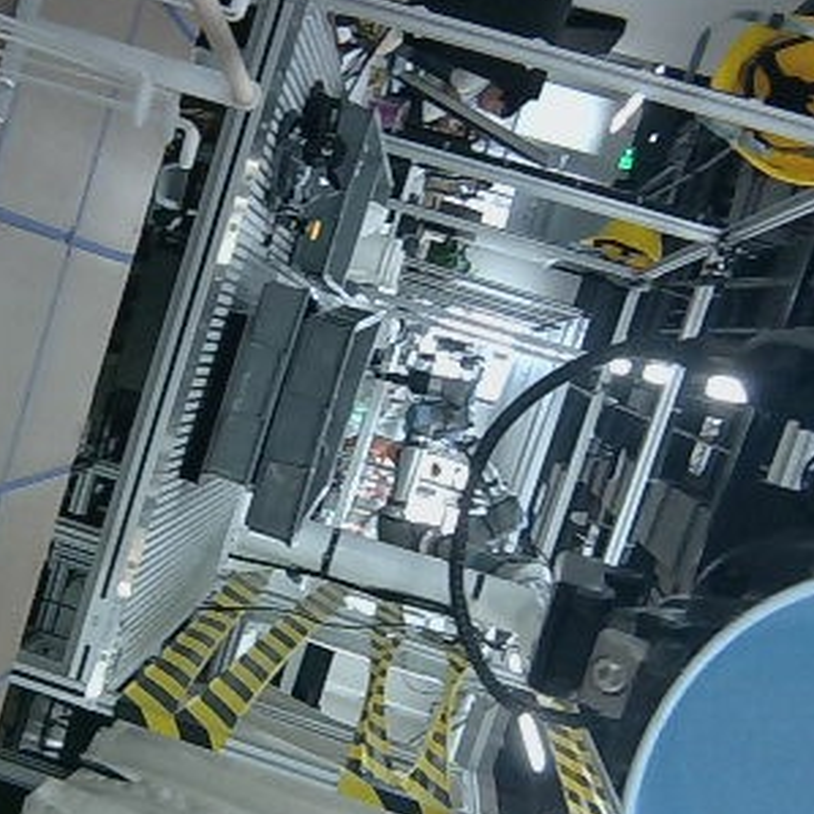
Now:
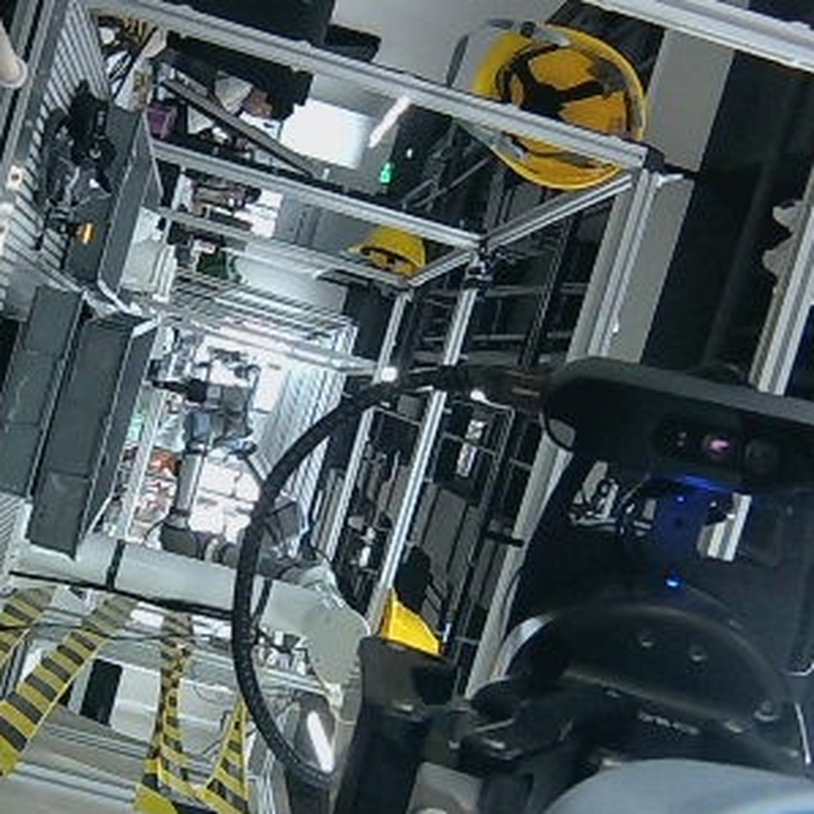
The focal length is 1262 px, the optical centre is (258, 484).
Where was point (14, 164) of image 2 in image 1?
[249, 162]
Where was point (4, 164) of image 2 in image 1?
[238, 165]
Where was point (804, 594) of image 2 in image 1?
moved
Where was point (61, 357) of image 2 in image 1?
[285, 351]
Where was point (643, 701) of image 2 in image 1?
moved
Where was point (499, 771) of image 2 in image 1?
moved
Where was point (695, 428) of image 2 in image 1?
moved
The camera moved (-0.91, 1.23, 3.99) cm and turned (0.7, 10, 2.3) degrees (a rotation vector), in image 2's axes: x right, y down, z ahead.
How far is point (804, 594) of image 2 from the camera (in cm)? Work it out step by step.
In image 1: it moved, so can't triangulate
Depth ≈ 31.1 cm
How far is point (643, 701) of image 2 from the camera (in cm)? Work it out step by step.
In image 1: it moved, so can't triangulate
Depth ≈ 28.1 cm
